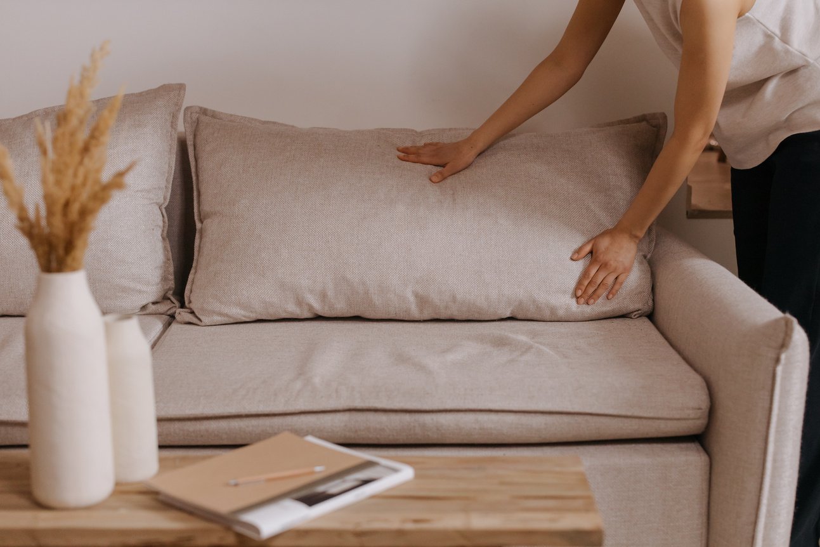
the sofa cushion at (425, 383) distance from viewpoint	1.9 m.
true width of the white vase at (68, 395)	0.1 m.
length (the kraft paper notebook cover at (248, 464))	0.3 m.
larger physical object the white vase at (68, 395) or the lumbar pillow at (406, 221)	The lumbar pillow.
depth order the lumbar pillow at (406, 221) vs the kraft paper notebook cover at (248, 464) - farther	The lumbar pillow.
